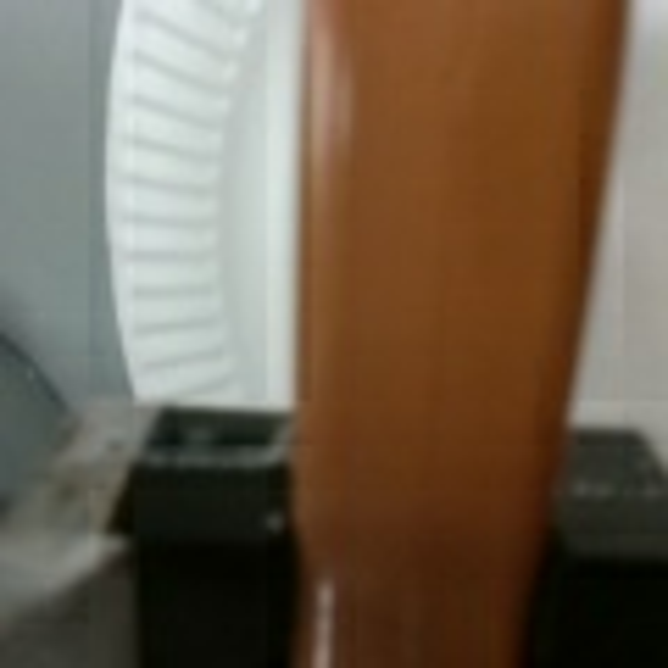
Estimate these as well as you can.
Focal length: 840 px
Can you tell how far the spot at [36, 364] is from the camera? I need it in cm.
27.8 cm.
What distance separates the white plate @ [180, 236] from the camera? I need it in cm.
19.8 cm.
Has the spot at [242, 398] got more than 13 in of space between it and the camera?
No.
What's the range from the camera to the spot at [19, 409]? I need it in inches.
10.8 in.
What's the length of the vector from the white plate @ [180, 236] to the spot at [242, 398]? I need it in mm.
41 mm.
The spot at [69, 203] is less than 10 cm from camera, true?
No.
